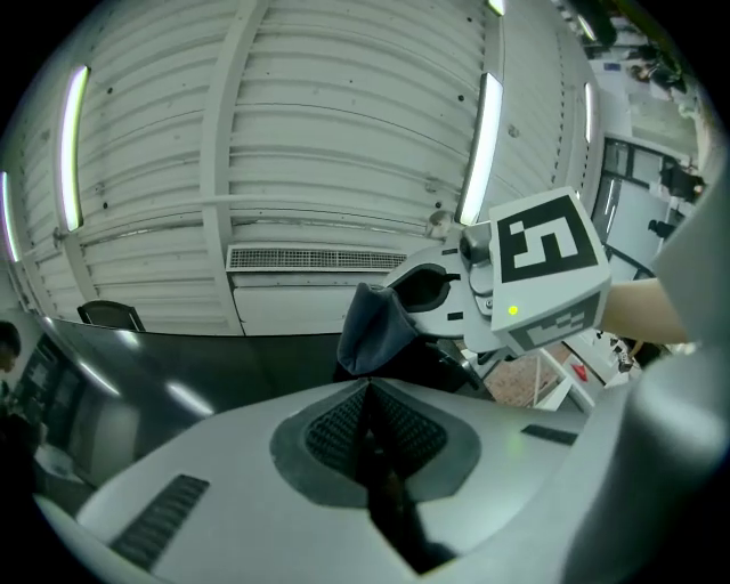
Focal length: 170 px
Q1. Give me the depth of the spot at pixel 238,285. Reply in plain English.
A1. 39.0 inches from the camera.

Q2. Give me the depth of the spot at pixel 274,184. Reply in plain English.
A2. 38.1 inches from the camera.

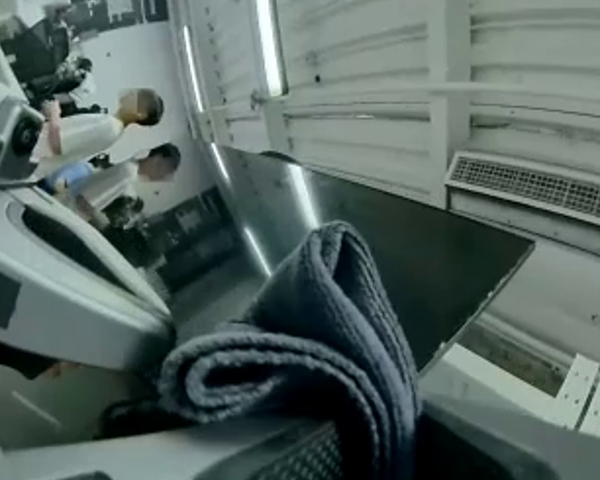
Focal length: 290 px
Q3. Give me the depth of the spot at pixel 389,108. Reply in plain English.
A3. 67.6 inches from the camera.

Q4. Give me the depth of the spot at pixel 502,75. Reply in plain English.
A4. 40.4 inches from the camera.

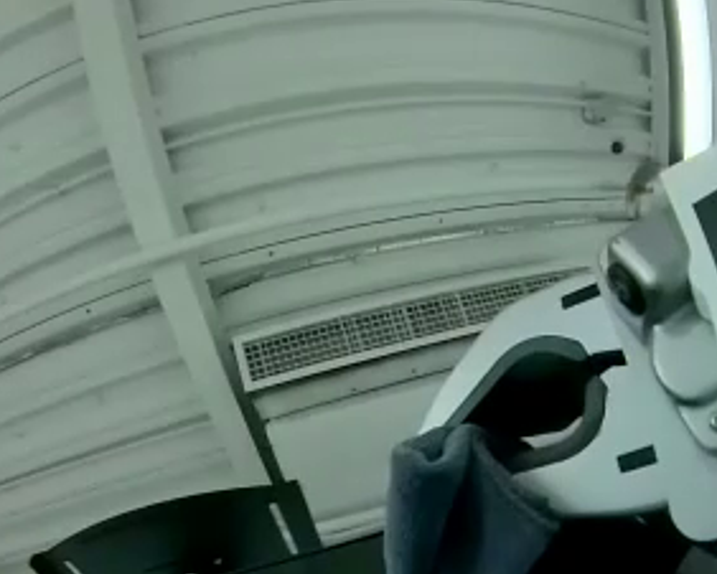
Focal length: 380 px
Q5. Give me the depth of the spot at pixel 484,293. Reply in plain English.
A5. 48.7 inches from the camera.

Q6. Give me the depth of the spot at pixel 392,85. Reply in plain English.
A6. 49.6 inches from the camera.

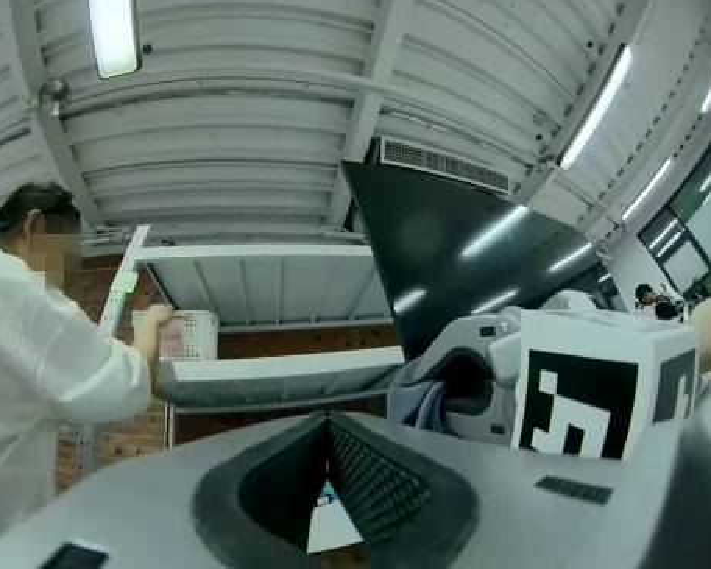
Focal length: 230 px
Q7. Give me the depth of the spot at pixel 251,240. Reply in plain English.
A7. 62.4 inches from the camera.

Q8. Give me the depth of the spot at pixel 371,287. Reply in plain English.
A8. 46.1 inches from the camera.

